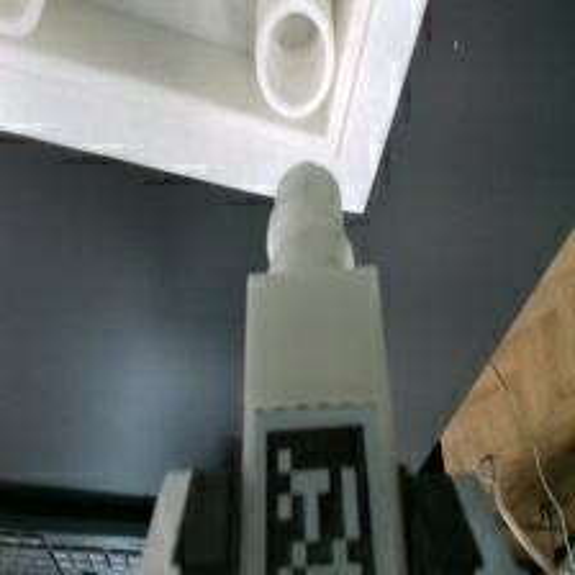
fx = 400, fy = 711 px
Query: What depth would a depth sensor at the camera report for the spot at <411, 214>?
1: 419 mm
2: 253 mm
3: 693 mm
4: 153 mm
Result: 2
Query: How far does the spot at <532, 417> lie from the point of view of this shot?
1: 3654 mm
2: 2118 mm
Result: 2
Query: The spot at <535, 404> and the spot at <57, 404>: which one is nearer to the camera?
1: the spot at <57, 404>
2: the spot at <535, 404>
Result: 1
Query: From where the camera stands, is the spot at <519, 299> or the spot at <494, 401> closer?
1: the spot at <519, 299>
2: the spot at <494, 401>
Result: 1
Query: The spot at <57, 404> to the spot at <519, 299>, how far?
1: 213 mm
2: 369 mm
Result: 2
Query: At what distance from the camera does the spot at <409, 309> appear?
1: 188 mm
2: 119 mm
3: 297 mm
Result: 3
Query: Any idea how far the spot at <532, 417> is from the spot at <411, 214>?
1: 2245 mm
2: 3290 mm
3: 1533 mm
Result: 1
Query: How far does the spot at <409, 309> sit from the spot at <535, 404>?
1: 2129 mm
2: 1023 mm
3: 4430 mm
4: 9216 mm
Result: 1
